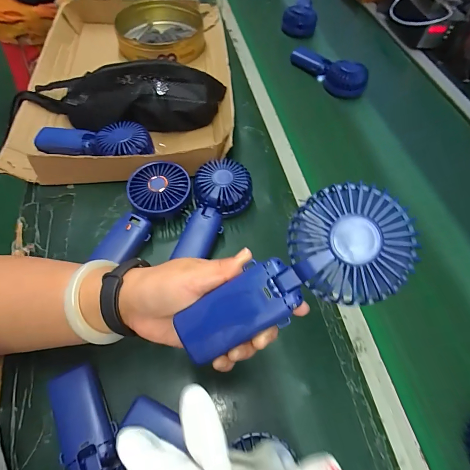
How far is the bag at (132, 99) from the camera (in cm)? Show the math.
Opposite edges: (17, 94), (224, 98)
Actual span: about 35.8 cm
Span in pixels = sqrt((224 - 17)^2 + (98 - 94)^2) = 207 px
Focal length: about 310 px
Distance = focal length * actual span / span in pixels = 310 * 35.8 / 207 = 53.6 cm
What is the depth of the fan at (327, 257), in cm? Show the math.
Opposite edges: (173, 319), (415, 231)
Actual span: about 18.1 cm
Span in pixels = sqrt((415 - 173)^2 + (319 - 231)^2) = 258 px
Distance = focal length * actual span / span in pixels = 310 * 18.1 / 258 = 21.7 cm
